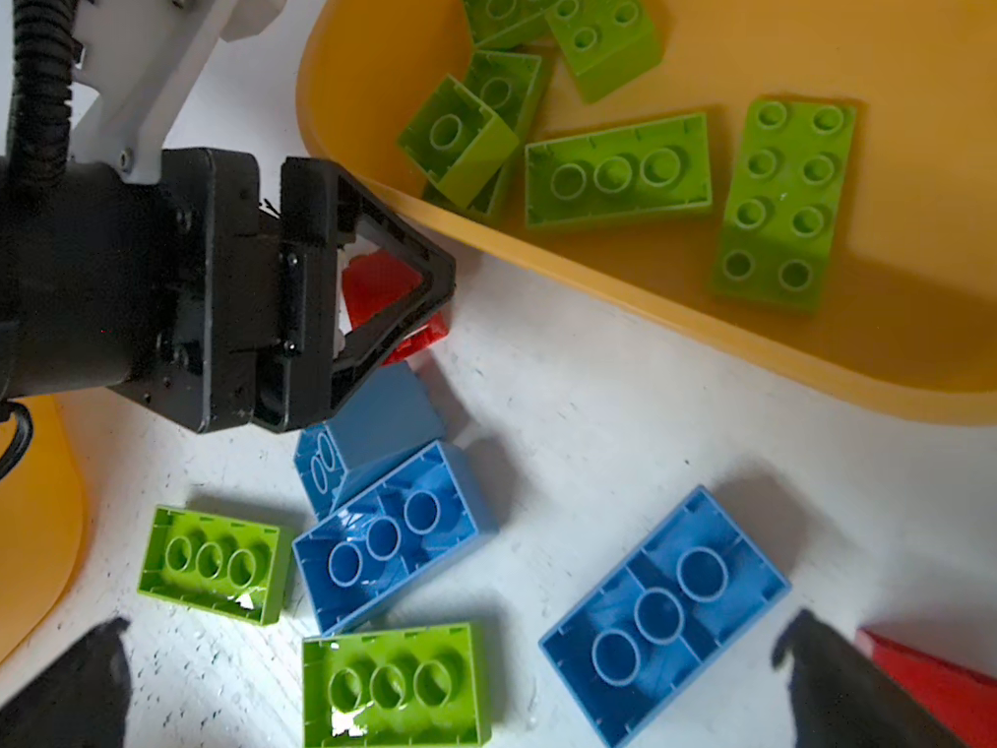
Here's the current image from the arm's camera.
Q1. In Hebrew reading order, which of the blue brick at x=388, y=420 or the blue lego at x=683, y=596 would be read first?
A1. The blue lego.

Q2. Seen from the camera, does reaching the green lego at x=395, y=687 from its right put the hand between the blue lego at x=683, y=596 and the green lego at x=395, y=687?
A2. Yes.

